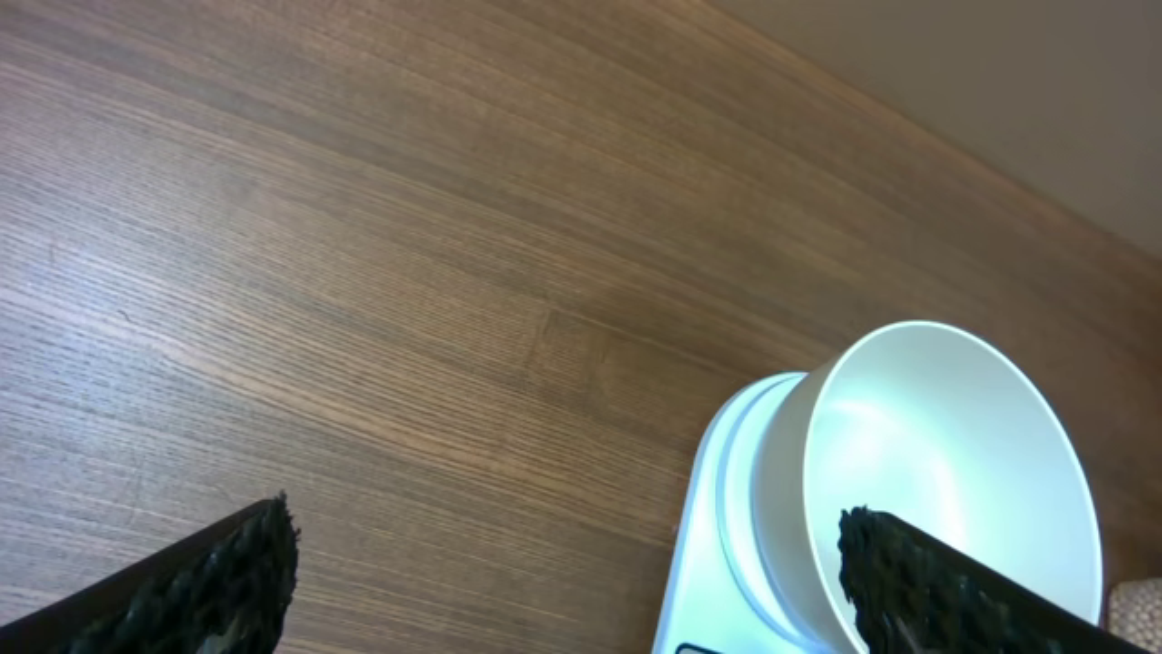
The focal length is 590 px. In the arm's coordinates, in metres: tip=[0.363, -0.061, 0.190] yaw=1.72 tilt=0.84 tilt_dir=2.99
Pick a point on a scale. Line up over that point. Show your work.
Scale: at (728, 616)
Going straight down, the gripper lands at: (441, 532)
Offset right in the image ≈ 0.139 m
Offset up in the image ≈ -0.038 m
Image right, in the arm's axes = (cos(yaw), sin(yaw)) = (cos(1.72), sin(1.72)) = (-0.149, 0.989)
Image up, in the arm's axes = (-sin(yaw), cos(yaw)) = (-0.989, -0.149)
Move = offset right × image right + offset up × image up = 0.139 × (-0.149, 0.989) + (-0.038) × (-0.989, -0.149) = (0.017, 0.143) m
Goal = tip + move = (0.363, -0.061) + (0.017, 0.143) = (0.380, 0.082) m
Distance to move = √(0.017² + 0.143²) = 0.144 m
Already lined up (within 0.02 m)? 0.144 ≥ 0.02, so no
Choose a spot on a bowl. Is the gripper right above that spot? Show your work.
Bowl: at (917, 435)
Going straight down, the gripper lands at: (441, 532)
Offset right in the image ≈ 0.252 m
Offset up in the image ≈ 0.053 m
Image right, in the arm's axes = (cos(yaw), sin(yaw)) = (cos(1.72), sin(1.72)) = (-0.149, 0.989)
Image up, in the arm's axes = (-sin(yaw), cos(yaw)) = (-0.989, -0.149)
Move = offset right × image right + offset up × image up = 0.252 × (-0.149, 0.989) + 0.053 × (-0.989, -0.149) = (-0.090, 0.241) m
Goal = tip + move = (0.363, -0.061) + (-0.090, 0.241) = (0.273, 0.180) m
Distance to move = √((-0.090)² + 0.241²) = 0.257 m
Lined up (within 0.02 m)? 0.257 ≥ 0.02, so no
